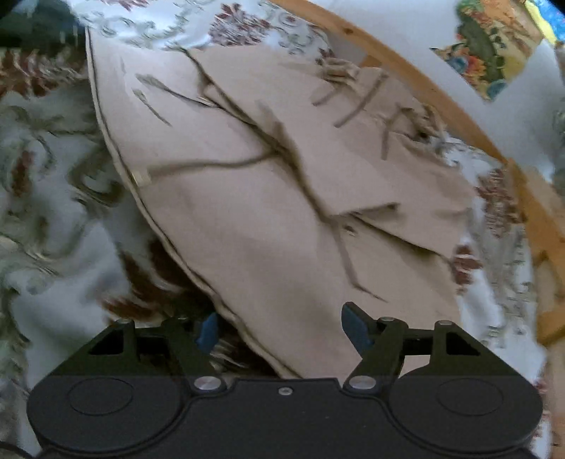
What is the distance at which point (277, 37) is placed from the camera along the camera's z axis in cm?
49.8

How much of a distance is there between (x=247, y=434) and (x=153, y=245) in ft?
0.450

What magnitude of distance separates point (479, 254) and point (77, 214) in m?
0.496

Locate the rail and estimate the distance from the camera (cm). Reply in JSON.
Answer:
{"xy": [423, 81], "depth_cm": 53.5}

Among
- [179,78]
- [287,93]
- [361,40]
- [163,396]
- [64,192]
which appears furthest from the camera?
[361,40]

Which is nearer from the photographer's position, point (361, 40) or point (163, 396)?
point (163, 396)

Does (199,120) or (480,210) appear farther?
(480,210)

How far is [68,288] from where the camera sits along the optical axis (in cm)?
10.6

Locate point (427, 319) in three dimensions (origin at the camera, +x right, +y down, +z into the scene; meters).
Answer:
(0.133, 0.071, 0.216)

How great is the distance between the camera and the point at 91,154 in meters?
0.157

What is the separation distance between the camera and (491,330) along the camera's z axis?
20.7cm

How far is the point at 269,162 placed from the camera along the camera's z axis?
25.8cm

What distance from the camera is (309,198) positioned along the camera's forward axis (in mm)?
249

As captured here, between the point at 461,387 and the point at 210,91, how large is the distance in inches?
14.29

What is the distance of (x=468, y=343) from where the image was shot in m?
0.067

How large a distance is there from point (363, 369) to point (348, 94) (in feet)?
1.659

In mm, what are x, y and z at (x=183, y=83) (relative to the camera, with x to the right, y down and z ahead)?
(-133, -208, 279)

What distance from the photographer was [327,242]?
226 millimetres
